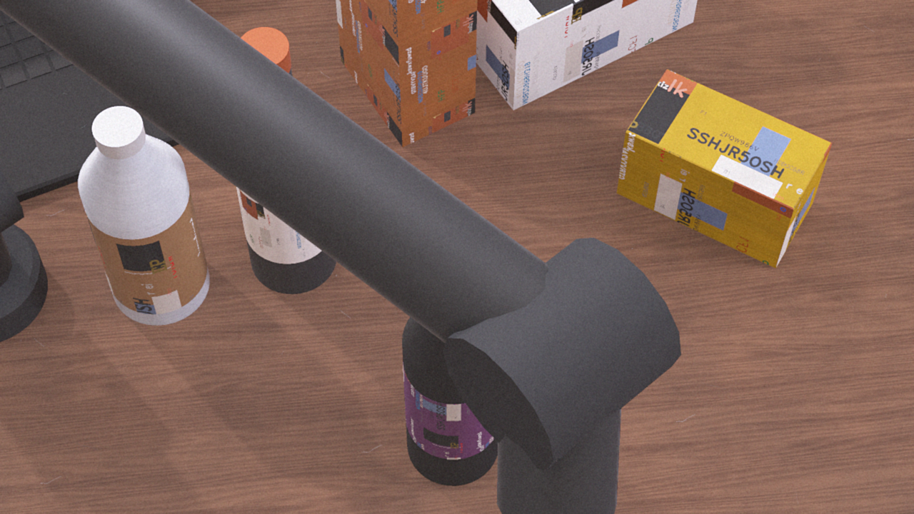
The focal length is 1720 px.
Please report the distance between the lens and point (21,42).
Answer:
4.2 feet
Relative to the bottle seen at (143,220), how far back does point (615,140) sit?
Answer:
0.6 feet
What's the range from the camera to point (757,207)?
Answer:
3.8 feet
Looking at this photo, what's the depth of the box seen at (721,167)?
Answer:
3.7 feet
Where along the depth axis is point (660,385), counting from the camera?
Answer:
3.7 feet
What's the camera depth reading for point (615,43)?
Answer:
4.2 feet
